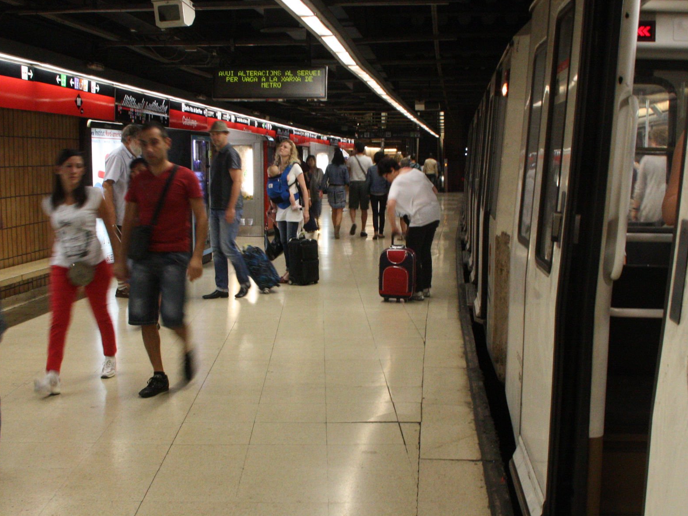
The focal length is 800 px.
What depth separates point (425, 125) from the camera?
39616mm

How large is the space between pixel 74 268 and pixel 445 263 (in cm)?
767

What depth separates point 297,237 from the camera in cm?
1041

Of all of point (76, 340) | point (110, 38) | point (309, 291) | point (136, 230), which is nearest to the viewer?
point (136, 230)

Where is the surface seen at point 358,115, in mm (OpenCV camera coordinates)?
(695, -6853, 39007)

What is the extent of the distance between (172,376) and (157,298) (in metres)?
0.81

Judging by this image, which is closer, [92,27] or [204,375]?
[204,375]

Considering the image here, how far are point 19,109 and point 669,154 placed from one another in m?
7.17

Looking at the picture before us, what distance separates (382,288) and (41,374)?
377 centimetres

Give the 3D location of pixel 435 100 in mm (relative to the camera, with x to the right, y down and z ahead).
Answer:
(2983, -5160, 26737)

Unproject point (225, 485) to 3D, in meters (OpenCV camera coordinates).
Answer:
(-0.56, 1.08, 3.75)

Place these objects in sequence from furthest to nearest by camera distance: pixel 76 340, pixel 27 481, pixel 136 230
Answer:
pixel 76 340 → pixel 136 230 → pixel 27 481

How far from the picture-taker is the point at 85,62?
1147 cm

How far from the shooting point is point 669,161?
4.71m

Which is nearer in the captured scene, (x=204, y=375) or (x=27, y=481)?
(x=27, y=481)

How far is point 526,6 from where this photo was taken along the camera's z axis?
10676 mm

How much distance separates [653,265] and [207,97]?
14972 millimetres

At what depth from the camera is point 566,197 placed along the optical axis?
9.31 feet

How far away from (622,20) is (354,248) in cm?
1079

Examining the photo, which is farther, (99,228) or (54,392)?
(99,228)

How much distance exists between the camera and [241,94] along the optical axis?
12143 mm

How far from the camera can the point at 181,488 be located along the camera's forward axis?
3.70m

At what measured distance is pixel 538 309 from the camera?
3294mm
